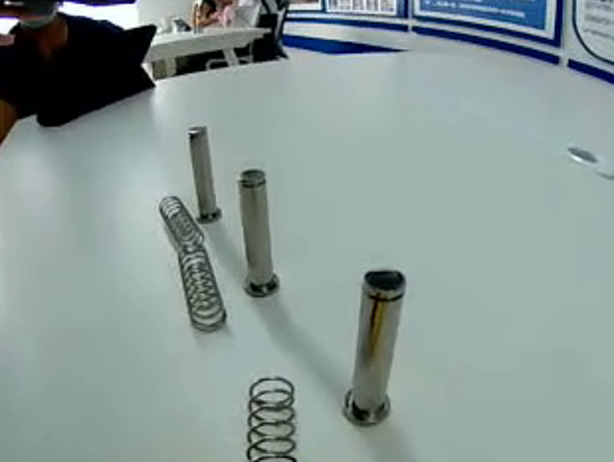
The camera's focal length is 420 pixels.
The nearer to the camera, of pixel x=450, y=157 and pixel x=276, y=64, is pixel x=450, y=157.
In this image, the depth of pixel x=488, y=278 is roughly 201 mm.
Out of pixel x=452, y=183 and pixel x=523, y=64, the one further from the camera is pixel x=523, y=64.
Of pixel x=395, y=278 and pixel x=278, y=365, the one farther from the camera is pixel x=278, y=365.
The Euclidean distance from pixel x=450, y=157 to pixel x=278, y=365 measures 262 mm.
